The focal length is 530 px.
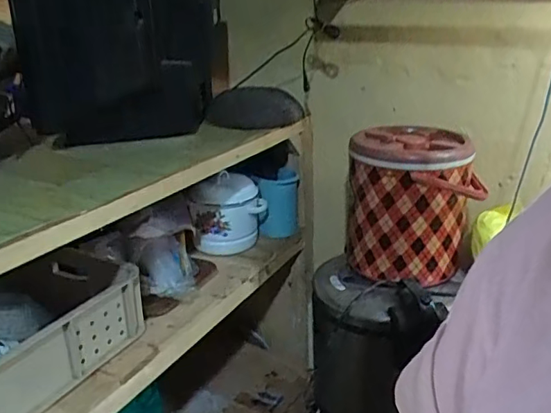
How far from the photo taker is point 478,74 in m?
1.328

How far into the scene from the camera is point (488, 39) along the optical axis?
122.2cm

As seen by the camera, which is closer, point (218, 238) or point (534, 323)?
point (534, 323)

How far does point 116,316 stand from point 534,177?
100.8 centimetres

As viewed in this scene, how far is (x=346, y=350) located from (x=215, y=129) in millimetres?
572

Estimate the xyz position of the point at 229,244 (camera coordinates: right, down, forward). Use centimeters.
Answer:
(-11.9, 9.9, 138.2)

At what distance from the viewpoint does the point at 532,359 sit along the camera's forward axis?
0.733 ft

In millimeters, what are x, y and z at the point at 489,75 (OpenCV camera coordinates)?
(528, -324, 1304)

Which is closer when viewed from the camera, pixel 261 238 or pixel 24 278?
pixel 24 278

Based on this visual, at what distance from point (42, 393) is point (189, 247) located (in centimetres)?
53.3

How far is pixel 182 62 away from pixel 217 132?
0.169 meters

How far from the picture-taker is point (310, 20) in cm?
134.9

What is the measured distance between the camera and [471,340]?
11.28 inches

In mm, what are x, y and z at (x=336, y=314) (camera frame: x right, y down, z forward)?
(138, 245, 1194)

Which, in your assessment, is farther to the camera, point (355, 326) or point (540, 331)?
point (355, 326)

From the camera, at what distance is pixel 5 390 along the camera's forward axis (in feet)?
2.563

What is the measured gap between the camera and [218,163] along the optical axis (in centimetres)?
111.2

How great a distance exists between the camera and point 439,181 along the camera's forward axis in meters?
1.130

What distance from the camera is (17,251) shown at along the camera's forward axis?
0.702 m

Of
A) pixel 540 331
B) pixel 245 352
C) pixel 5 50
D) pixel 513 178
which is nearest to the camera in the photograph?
pixel 540 331

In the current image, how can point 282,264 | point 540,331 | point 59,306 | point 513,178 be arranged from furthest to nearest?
1. point 282,264
2. point 513,178
3. point 59,306
4. point 540,331

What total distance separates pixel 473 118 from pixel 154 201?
2.783 ft

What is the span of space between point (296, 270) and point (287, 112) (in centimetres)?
47.6
